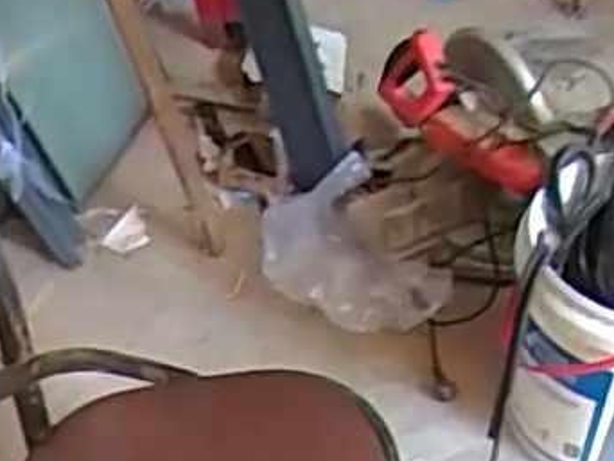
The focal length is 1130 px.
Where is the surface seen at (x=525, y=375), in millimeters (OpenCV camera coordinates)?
(285, 191, 1493)

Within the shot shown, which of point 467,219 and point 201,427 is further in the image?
point 467,219

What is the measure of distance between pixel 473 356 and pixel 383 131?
652mm

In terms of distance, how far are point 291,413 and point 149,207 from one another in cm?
97.2

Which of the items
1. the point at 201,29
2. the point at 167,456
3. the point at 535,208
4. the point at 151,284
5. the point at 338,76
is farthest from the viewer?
the point at 201,29

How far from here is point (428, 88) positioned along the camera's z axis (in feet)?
5.966

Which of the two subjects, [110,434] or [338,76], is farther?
[338,76]

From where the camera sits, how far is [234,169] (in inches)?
80.74

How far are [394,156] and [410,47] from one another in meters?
0.313

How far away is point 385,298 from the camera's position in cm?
171.7

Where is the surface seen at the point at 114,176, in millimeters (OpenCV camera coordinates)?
(-347, -97, 2023)

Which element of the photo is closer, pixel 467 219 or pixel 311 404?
pixel 311 404

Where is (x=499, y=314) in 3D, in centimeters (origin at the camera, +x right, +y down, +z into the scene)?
(30.3, 13.4, 179.9)

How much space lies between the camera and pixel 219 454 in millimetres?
1121

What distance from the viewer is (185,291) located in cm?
188.1

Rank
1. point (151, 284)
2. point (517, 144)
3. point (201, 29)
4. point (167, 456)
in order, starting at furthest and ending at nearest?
point (201, 29) → point (151, 284) → point (517, 144) → point (167, 456)

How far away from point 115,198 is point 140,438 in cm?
96.6

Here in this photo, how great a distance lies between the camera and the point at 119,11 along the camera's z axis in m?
1.734

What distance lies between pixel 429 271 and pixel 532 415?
338 millimetres

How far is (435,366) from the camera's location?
1759 millimetres

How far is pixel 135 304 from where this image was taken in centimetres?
186.3

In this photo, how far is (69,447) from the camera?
1.143 meters

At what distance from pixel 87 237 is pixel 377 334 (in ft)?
1.770
